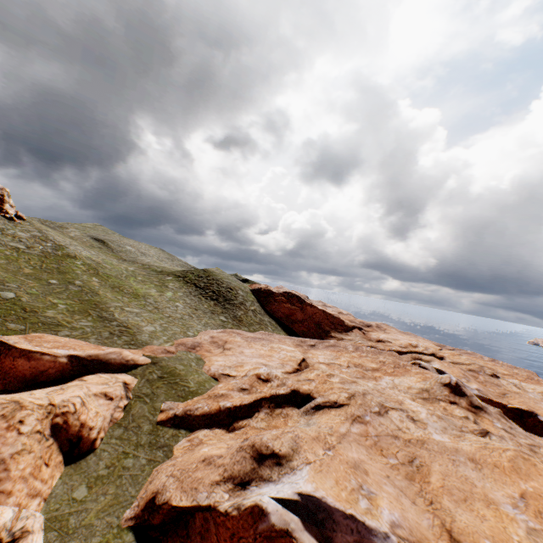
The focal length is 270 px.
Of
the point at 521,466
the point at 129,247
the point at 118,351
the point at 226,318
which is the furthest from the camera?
the point at 129,247

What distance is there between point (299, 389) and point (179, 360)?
12921 millimetres

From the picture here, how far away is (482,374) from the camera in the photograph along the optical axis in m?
47.6

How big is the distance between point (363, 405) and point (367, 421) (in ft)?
5.45

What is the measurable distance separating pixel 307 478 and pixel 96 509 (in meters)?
11.4

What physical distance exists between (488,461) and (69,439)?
92.2ft

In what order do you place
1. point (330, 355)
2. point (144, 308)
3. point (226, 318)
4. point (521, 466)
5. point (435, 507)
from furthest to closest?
point (226, 318), point (330, 355), point (144, 308), point (521, 466), point (435, 507)

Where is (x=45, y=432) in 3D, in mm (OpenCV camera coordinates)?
(-13104, 9318, 15734)

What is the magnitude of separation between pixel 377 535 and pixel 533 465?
15082 mm

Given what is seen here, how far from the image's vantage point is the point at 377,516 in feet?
44.1

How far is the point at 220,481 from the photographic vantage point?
48.5 ft

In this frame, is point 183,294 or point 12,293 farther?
point 183,294

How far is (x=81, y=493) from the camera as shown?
1498 cm

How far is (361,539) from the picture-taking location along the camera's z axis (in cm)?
1259

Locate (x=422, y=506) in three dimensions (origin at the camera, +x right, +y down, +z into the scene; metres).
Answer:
(8.65, 13.45, 15.52)

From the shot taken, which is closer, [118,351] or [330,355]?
[118,351]

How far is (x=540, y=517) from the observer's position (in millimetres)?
15297

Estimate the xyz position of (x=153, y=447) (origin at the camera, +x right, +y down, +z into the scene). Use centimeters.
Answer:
(-826, 1229, 1895)

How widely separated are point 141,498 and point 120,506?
1.07 meters

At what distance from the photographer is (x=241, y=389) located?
989 inches

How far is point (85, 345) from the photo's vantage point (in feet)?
79.2

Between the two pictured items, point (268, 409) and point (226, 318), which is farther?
point (226, 318)

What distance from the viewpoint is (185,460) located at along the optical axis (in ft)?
56.4
